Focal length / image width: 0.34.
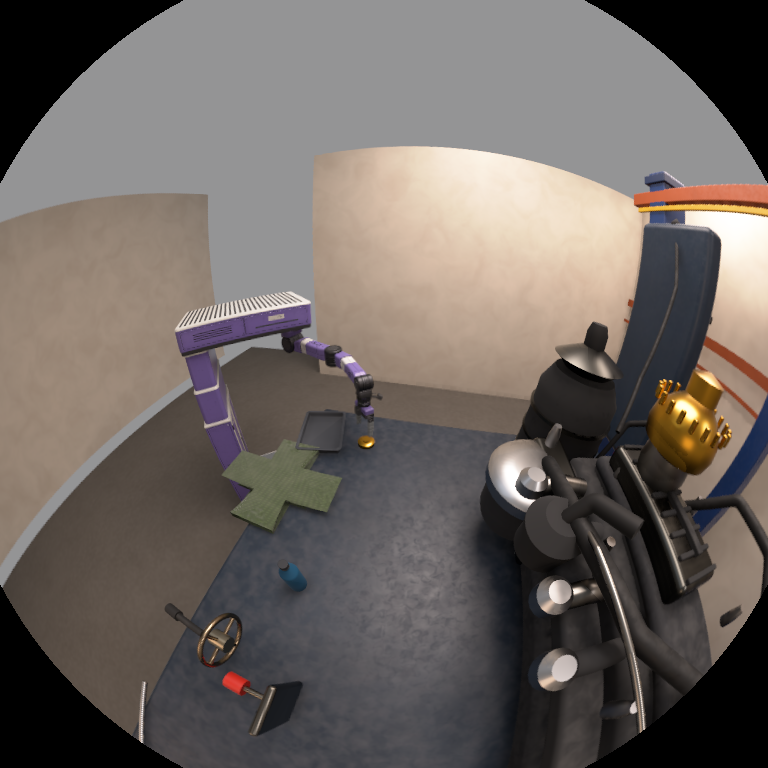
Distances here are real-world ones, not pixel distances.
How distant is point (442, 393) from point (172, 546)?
11.572 ft

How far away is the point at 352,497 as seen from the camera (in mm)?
1057

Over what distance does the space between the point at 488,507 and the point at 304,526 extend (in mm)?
706

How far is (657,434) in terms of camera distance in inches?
15.90

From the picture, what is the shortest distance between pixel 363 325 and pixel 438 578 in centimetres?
310.1

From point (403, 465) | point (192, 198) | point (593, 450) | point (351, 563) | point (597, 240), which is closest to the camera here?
point (351, 563)

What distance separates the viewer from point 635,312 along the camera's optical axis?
1.125 meters

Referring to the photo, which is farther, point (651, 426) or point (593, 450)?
point (593, 450)

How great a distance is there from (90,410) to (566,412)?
4647mm

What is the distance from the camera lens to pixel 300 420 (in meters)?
2.900

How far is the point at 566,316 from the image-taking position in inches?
107.02

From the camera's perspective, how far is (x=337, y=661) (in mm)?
453

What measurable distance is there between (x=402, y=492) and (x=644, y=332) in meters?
1.771

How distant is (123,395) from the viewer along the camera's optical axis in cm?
238.7

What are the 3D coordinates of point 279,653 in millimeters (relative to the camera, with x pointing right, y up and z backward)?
(-322, -831, -445)

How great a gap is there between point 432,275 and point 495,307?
869 mm

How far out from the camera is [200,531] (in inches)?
59.18

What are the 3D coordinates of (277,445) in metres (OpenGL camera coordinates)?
(-1.106, -0.639, -2.508)

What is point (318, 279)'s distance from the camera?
127.14 inches

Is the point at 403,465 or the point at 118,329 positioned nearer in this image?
the point at 403,465

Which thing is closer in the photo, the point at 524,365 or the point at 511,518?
the point at 511,518

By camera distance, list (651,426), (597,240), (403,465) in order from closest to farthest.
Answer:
(651,426) < (403,465) < (597,240)

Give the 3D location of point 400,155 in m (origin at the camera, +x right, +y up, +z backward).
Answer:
(0.195, 2.695, -2.245)
